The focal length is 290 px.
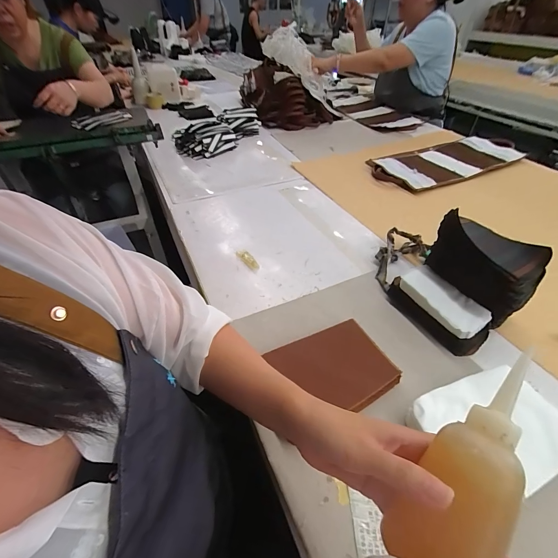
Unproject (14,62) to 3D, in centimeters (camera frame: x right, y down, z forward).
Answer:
(-89.1, -72.7, 97.9)

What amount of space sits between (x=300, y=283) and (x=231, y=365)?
1.036ft

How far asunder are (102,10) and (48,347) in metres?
2.222

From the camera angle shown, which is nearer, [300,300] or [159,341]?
[159,341]

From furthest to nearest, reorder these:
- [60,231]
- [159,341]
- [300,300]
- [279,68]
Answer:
1. [279,68]
2. [300,300]
3. [159,341]
4. [60,231]

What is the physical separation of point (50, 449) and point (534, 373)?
1.964 feet

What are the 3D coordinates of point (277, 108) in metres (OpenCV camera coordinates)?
(-0.008, -0.762, 1.299)

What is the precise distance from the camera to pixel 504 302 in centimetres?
47.7

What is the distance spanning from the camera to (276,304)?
0.577 meters

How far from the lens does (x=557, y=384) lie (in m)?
0.442

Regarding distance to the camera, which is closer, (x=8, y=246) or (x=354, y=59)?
(x=8, y=246)

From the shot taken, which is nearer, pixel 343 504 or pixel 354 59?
pixel 343 504

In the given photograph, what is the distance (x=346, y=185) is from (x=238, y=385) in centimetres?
91.1

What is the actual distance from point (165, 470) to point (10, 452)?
12.7 cm

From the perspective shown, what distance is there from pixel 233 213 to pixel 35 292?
0.668 meters

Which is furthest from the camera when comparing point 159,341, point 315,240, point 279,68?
point 279,68

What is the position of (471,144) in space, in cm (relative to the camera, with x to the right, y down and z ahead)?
(73.6, -51.6, 111.7)

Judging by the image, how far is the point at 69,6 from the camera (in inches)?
62.82

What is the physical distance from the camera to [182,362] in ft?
1.184

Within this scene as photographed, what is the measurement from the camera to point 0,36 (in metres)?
0.923

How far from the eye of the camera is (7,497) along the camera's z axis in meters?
0.177

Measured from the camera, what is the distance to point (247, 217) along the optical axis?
83.3cm

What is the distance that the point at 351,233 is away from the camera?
77.6 centimetres
